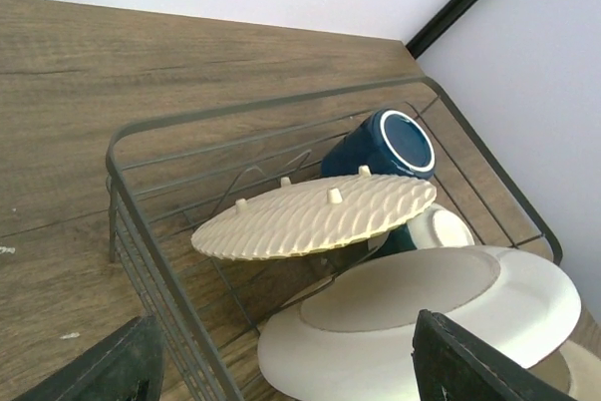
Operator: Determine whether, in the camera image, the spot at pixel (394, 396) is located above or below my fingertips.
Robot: The spot at pixel (394, 396) appears below the fingertips in the camera image.
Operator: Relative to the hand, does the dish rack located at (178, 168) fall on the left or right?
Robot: That's left.
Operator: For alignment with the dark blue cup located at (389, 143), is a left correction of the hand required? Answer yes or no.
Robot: no
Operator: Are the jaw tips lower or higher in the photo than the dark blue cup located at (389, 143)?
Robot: The jaw tips are lower in the photo.
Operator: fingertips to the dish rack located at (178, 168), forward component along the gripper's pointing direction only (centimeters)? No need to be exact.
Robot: About 26 centimeters.
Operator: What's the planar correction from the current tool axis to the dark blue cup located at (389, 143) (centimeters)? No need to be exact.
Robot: It's 9 centimeters to the right and 4 centimeters down in the gripper's frame.
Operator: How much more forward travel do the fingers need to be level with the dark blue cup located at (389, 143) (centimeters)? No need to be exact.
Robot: 27 centimeters ahead.
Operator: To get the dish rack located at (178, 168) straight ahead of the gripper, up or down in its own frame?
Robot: To aim directly at the dish rack located at (178, 168), the end effector must shift, in its own frame, down.
